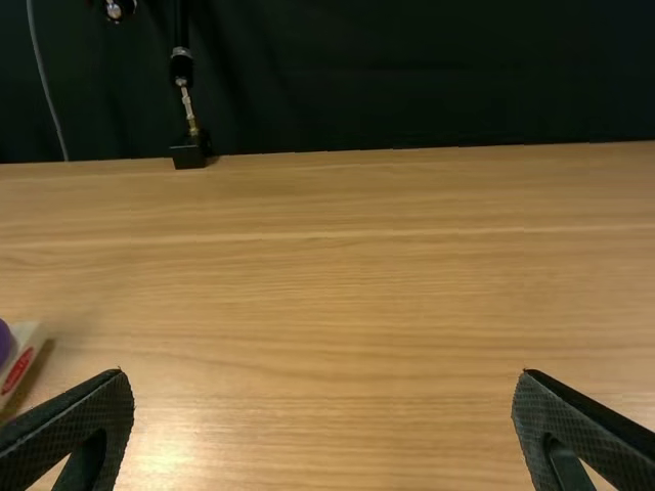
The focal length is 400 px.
Of pixel (130, 406) and pixel (496, 130), is the latter farther from the camera? (Y/N)
Y
Tell me the distance from the viewpoint to pixel (153, 266).
Looks like 39.1 cm.
Please identify which of pixel (139, 82) and pixel (126, 332) is nearest the camera.
Pixel (126, 332) is closer.
I'd like the distance from the camera to pixel (18, 274).
Close to 39.2 cm.
What's the distance from my viewpoint to pixel (332, 276)?
The depth is 36.1 cm.
